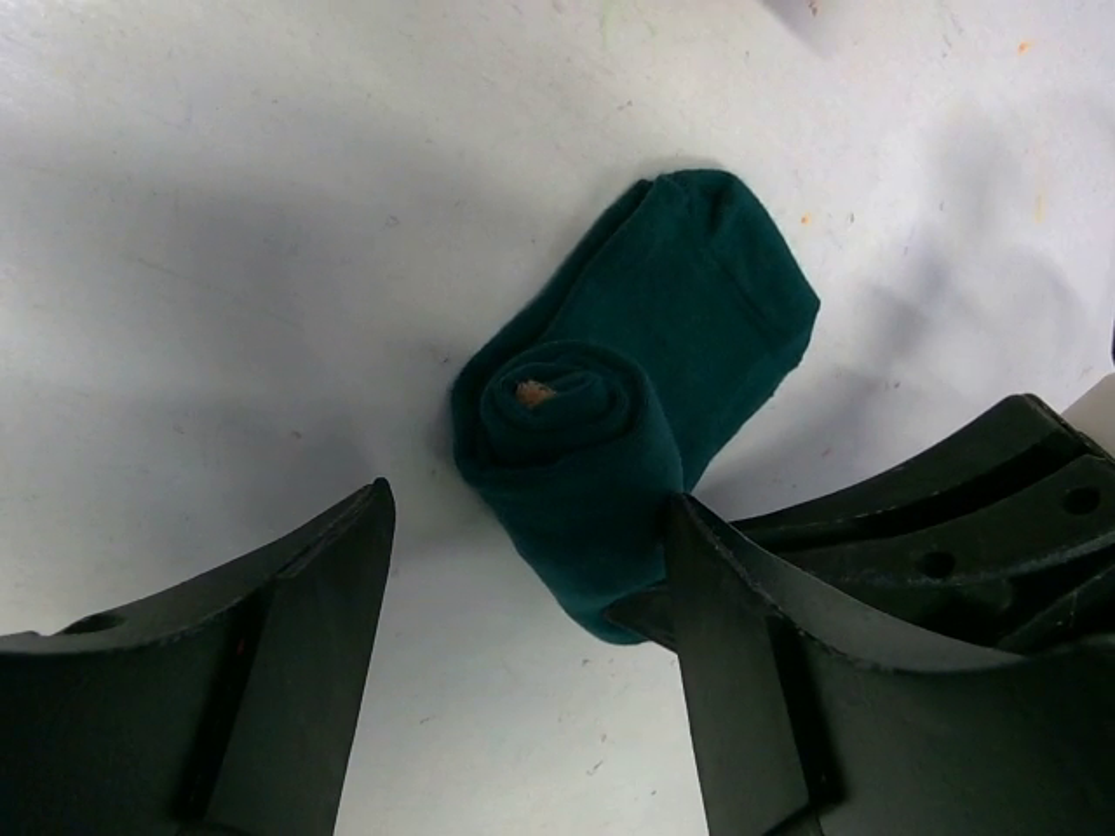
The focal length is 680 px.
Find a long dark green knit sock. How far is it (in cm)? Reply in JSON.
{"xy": [594, 410], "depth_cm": 15.3}
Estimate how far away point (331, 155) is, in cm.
12.7
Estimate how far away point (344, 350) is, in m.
0.143
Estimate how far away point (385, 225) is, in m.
0.138
